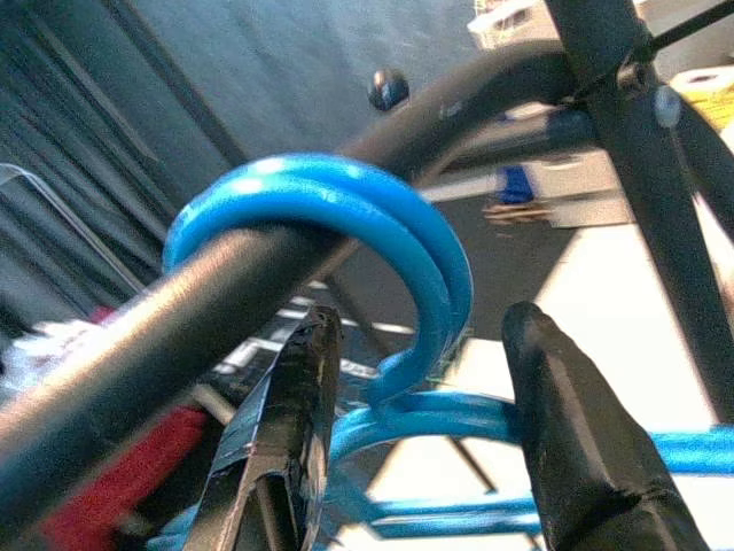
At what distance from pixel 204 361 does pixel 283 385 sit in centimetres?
1.4

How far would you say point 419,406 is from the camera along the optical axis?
0.103 metres

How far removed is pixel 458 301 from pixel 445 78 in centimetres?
5.8

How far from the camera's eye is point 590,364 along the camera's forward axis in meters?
0.076

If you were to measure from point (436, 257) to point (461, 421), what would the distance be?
39 mm

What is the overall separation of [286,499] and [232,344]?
1.08 inches

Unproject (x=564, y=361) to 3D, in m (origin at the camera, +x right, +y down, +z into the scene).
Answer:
(0.032, 0.014, 0.076)

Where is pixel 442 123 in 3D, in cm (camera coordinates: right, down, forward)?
(1.7, -3.4, 10.4)

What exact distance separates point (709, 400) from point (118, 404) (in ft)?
0.607

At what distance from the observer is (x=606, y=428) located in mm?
65

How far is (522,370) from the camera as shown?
8.2 centimetres

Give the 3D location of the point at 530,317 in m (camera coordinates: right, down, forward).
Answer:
(0.030, 0.008, 0.086)

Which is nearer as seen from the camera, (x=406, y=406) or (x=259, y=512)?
(x=259, y=512)

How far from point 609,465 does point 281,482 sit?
44mm

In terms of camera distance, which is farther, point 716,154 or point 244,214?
point 716,154

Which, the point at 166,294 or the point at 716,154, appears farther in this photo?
the point at 716,154

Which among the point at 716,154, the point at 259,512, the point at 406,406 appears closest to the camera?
the point at 259,512

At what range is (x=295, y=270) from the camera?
0.079 meters

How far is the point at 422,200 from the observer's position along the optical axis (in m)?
0.075

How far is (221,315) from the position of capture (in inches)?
2.95

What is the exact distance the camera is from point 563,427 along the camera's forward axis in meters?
0.069

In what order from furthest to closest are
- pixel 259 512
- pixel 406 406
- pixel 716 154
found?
pixel 716 154 → pixel 406 406 → pixel 259 512

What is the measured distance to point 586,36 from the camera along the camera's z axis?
0.112m
